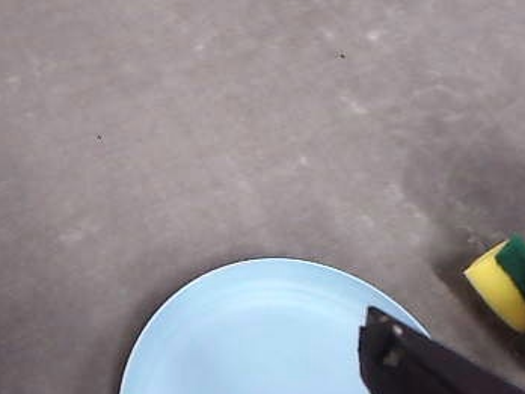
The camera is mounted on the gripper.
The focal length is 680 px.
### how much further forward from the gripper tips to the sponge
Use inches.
10.5 inches

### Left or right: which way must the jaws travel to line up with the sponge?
Right

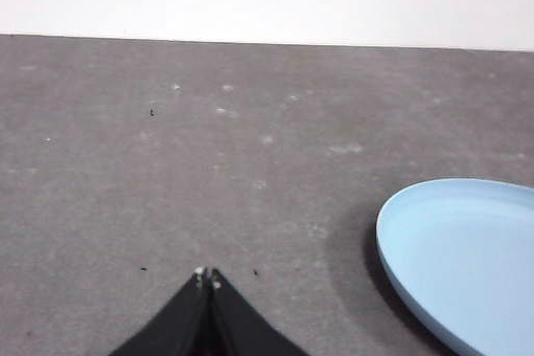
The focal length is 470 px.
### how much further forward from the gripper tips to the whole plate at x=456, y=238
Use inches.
7.8 inches

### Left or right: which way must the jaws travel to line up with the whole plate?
Right

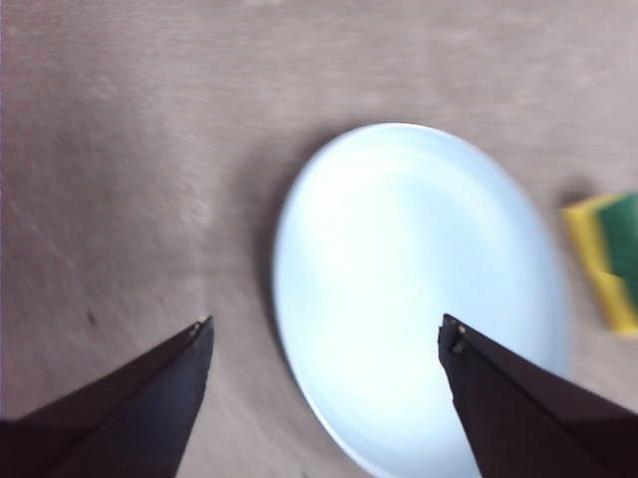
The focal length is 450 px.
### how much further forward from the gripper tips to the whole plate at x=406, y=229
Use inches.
6.0 inches

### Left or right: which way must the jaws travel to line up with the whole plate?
Right

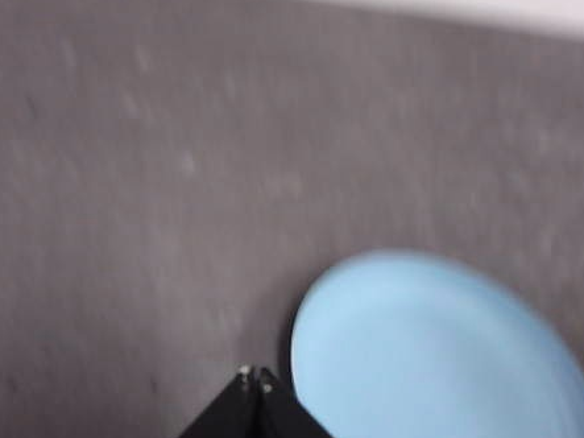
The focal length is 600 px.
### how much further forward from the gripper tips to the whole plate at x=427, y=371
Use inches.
9.0 inches

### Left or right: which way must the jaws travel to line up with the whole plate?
Right

